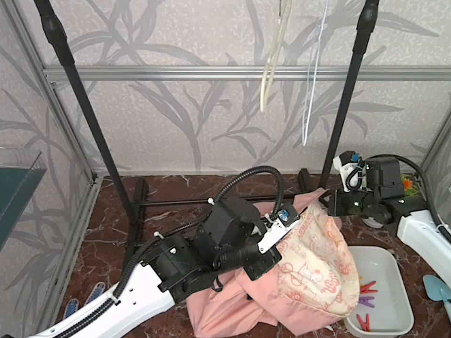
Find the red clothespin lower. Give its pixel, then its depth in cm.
(364, 325), 87.9 cm
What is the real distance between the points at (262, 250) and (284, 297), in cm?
16.6
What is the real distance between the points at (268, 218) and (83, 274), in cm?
68.3
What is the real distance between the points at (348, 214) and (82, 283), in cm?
73.8
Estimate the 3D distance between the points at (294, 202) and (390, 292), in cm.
37.5
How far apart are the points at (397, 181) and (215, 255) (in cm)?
40.7
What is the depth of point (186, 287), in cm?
46.5
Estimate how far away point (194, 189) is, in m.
1.198
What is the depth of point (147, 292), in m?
0.445
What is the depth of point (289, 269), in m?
0.774
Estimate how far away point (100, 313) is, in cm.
42.9
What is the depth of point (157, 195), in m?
1.181
